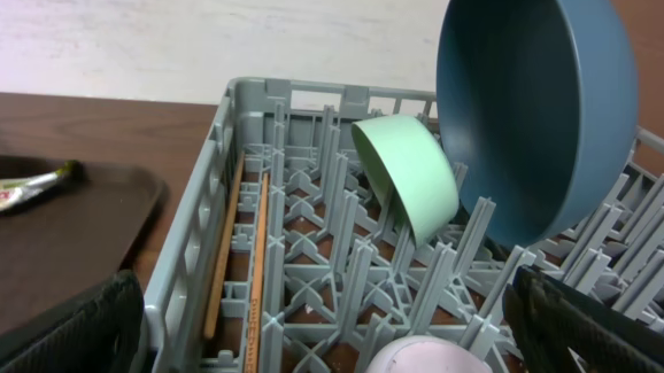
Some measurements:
Input: How far is the blue bowl near [537, 85] laterally from where the fingertips are (centimetres)? Number only. Use signs: + is right.
Output: 16.0
Input: how far ahead along the gripper direction is the blue bowl near [537, 85]
I need it in centimetres. Number only.
Output: 20.2
